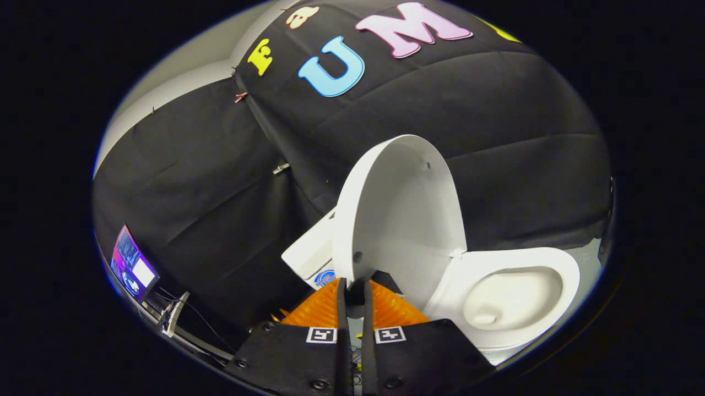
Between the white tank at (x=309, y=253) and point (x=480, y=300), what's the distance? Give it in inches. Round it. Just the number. 15
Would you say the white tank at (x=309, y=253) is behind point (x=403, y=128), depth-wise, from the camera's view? Nope.
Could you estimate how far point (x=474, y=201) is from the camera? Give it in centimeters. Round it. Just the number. 63
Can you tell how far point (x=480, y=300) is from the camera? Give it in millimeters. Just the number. 263
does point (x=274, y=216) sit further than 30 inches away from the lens Yep.
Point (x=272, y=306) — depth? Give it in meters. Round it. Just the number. 0.89
